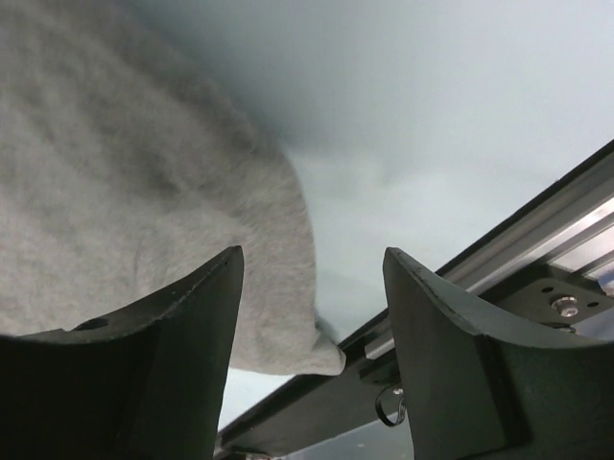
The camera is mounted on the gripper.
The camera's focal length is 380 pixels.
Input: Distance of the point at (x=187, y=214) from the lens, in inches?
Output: about 7.7in
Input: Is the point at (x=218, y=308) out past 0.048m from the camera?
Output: yes
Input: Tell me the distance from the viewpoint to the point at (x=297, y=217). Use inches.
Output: about 7.9in
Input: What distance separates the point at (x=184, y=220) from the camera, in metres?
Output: about 0.200m
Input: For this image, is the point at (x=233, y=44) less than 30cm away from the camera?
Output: yes
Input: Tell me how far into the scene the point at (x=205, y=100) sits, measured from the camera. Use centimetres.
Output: about 15.6cm
